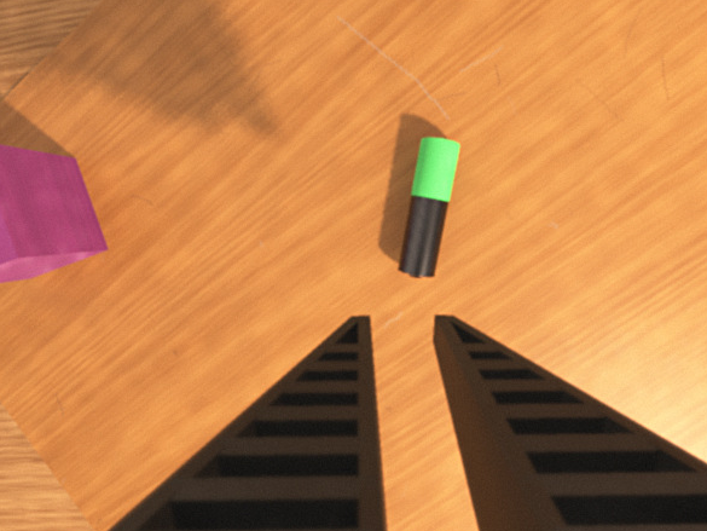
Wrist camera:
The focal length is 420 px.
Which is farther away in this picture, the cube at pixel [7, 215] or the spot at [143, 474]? The spot at [143, 474]
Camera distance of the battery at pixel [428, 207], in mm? 150 millimetres
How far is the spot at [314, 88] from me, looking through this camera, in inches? 6.5 inches
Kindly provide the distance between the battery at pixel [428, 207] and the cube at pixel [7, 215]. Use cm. 14.5 centimetres
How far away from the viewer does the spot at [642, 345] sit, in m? 0.157 metres
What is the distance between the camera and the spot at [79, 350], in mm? 196 millimetres
